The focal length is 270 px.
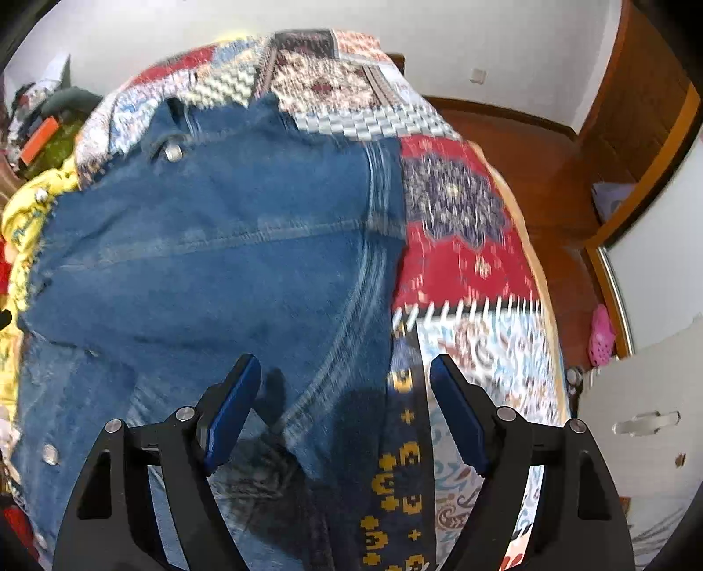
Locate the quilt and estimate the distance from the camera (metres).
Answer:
(466, 246), 0.181 metres

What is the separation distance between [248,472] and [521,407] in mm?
161

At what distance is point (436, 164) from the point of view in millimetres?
229

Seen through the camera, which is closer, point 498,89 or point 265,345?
point 265,345

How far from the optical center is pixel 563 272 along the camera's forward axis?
76.1 centimetres

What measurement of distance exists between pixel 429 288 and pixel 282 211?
118mm

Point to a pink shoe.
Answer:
[601,336]

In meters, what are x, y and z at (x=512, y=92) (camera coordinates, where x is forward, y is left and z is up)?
(1.035, -0.996, 1.166)

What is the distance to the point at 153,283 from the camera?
176 mm

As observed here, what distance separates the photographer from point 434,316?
0.16 meters

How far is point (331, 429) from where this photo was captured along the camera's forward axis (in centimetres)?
12.4

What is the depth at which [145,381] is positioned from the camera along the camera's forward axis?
0.443ft

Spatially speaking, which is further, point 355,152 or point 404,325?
point 355,152

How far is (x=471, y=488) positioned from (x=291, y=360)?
0.13m

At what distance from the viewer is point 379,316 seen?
15.5 centimetres

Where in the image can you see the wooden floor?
(527, 145)

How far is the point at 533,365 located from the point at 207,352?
21.4 centimetres

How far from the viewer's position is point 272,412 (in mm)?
127

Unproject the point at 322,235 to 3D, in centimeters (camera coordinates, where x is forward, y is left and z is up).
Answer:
(17.7, 1.3, 3.7)

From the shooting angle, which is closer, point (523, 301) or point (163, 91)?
point (523, 301)
